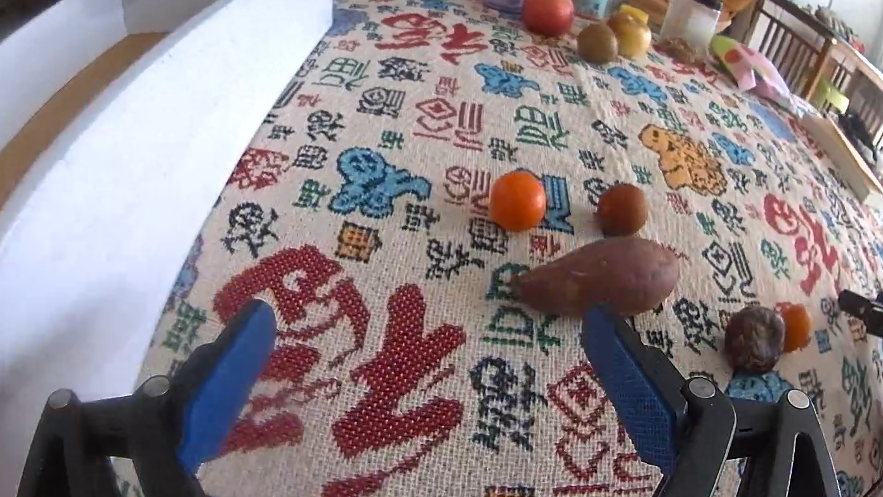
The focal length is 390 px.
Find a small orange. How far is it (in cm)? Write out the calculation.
Location: (517, 202)
Endpoints: (517, 170), (517, 231)
Apparent size = 231 - 170 = 61 px
True size ~ 3.2 cm
Distance from the camera = focal length * true size / apparent size = 390 * 3.2 / 61 = 20.5 cm
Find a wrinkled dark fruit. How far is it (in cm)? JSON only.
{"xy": [746, 339], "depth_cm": 14.6}
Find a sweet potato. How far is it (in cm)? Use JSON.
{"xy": [627, 273], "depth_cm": 16.1}
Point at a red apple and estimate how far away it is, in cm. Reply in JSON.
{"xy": [549, 13], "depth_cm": 42.2}
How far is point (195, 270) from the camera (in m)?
0.176
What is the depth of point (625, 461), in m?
0.126
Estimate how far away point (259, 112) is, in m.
0.260
